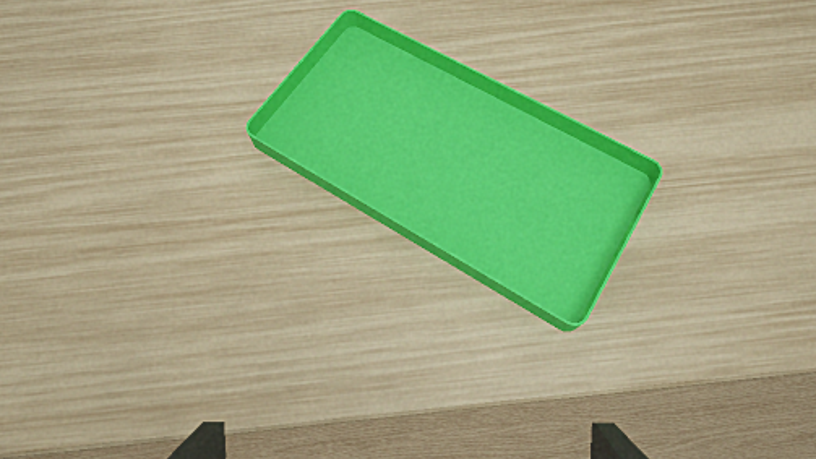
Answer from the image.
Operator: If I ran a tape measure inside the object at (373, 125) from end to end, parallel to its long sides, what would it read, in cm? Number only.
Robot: 24
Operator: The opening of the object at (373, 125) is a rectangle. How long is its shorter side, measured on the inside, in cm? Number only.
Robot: 12
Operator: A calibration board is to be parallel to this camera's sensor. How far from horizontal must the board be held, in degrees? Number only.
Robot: 21
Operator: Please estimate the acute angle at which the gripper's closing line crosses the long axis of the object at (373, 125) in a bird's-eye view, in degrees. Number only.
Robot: 33
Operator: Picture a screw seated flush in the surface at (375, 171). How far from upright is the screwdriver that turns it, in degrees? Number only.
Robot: 0
